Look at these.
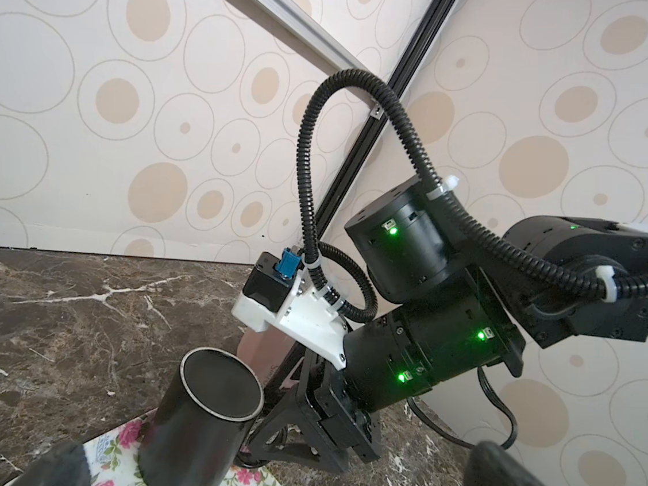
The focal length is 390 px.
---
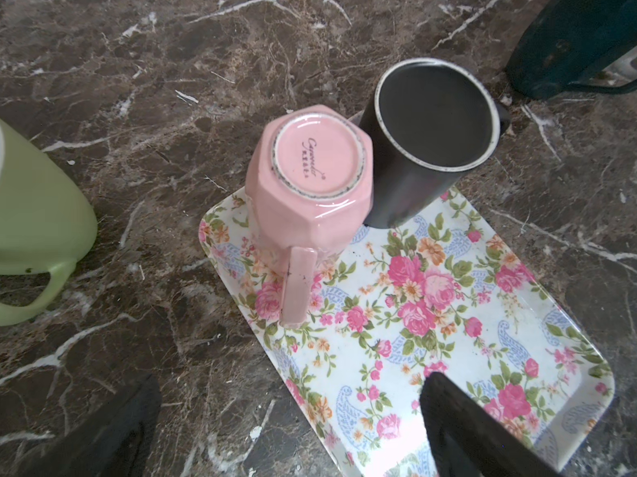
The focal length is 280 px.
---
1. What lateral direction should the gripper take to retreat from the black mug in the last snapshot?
Left.
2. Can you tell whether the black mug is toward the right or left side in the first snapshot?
Left.
